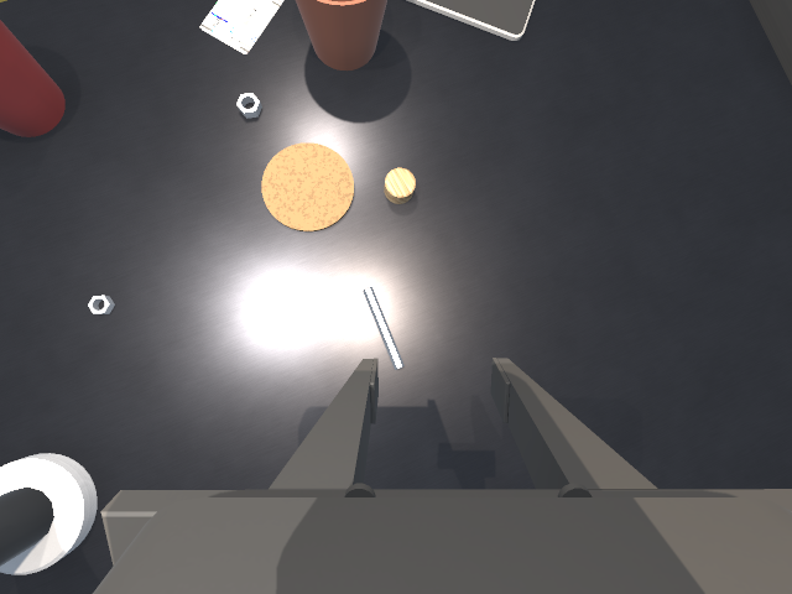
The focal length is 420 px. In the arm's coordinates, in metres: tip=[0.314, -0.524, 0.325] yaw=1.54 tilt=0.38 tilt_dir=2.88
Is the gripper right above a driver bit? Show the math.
Driver bit: pixel (384, 328)
Spot straight below the gripper: (387, 354)
Error right in the picture ≈ -0.004 m
Error up in the picture ≈ 0.024 m
Picture right, in the arm's axes = (cos(yaw), sin(yaw)) = (cos(1.54), sin(1.54)) = (0.031, 1.000)
Picture up, in the arm's axes = (-sin(yaw), cos(yaw)) = (-1.000, 0.031)
Move = error right × picture right + error up × picture up = -0.004 × (0.031, 1.000) + 0.024 × (-1.000, 0.031) = (-0.024, -0.003) m
Target = tip + move = (0.314, -0.524) + (-0.024, -0.003) = (0.290, -0.527) m
Length of the move = √((-0.024)² + (-0.003)²) = 0.024 m
Lined up (within 0.02 m)? 0.024 ≥ 0.02, so no
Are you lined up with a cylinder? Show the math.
Cylinder: pixel (399, 186)
Spot straight below the gripper: (387, 354)
Error right in the picture ≈ 0.010 m
Error up in the picture ≈ 0.155 m
Picture right, in the arm's axes = (cos(yaw), sin(yaw)) = (cos(1.54), sin(1.54)) = (0.031, 1.000)
Picture up, in the arm's axes = (-sin(yaw), cos(yaw)) = (-1.000, 0.031)
Move = error right × picture right + error up × picture up = 0.010 × (0.031, 1.000) + 0.155 × (-1.000, 0.031) = (-0.155, 0.015) m
Target = tip + move = (0.314, -0.524) + (-0.155, 0.015) = (0.159, -0.509) m
Length of the move = √((-0.155)² + 0.015²) = 0.156 m
Lined up (within 0.02 m)? 0.156 ≥ 0.02, so no
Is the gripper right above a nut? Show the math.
Nut: pixel (95, 305)
Spot straight below the gripper: (387, 354)
Error right in the picture ≈ -0.262 m
Error up in the picture ≈ 0.047 m
Picture right, in the arm's axes = (cos(yaw), sin(yaw)) = (cos(1.54), sin(1.54)) = (0.031, 1.000)
Picture up, in the arm's axes = (-sin(yaw), cos(yaw)) = (-1.000, 0.031)
Move = error right × picture right + error up × picture up = -0.262 × (0.031, 1.000) + 0.047 × (-1.000, 0.031) = (-0.055, -0.261) m
Target = tip + move = (0.314, -0.524) + (-0.055, -0.261) = (0.259, -0.785) m
Length of the move = √((-0.055)² + (-0.261)²) = 0.267 m
Lined up (within 0.02 m)? 0.267 ≥ 0.02, so no
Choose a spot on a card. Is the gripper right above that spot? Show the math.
Card: pixel (240, 21)
Spot straight below the gripper: (387, 354)
Error right in the picture ≈ -0.144 m
Error up in the picture ≈ 0.331 m
Picture right, in the arm's axes = (cos(yaw), sin(yaw)) = (cos(1.54), sin(1.54)) = (0.031, 1.000)
Picture up, in the arm's axes = (-sin(yaw), cos(yaw)) = (-1.000, 0.031)
Move = error right × picture right + error up × picture up = -0.144 × (0.031, 1.000) + 0.331 × (-1.000, 0.031) = (-0.335, -0.134) m
Target = tip + move = (0.314, -0.524) + (-0.335, -0.134) = (-0.021, -0.658) m
Length of the move = √((-0.335)² + (-0.134)²) = 0.361 m
Lined up (within 0.02 m)? 0.361 ≥ 0.02, so no
